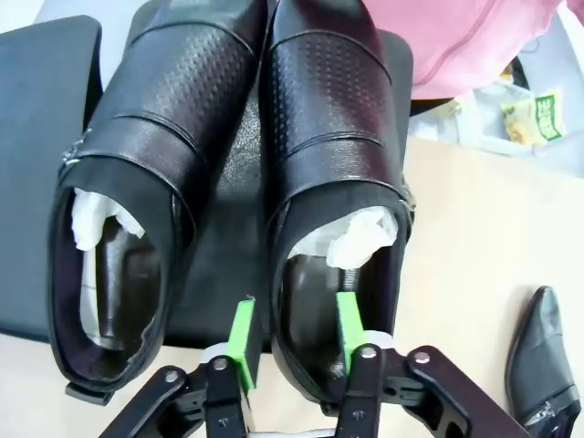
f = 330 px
What's the depth of the spot at pixel [379, 208] in this frame (cm)? Return JSON. Answer: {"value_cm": 14.0}
how far away is the matte-black stand seen at [46, 136] from the camera in this shot
In cm, please. Return JSON. Answer: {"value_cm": 18.5}
Which is nearest the camera out of the spot at pixel [516, 185] and the spot at pixel [49, 422]? Return JSON. Answer: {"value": "spot at pixel [49, 422]"}
Is the spot at pixel [371, 401] farther from the camera than the spot at pixel [453, 333]? Return JSON. Answer: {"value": false}
I'd like to know the distance between the spot at pixel [49, 422] and the matte-black stand seen at [46, 136]. In cm, please. Return JSON. Answer: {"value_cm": 30.2}
Give me the depth of the spot at pixel [292, 297]. In cm, please. Return JSON. Answer: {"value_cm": 19.5}
depth from camera for the spot at pixel [73, 270]
In cm, please. Return JSON. Answer: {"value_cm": 16.2}
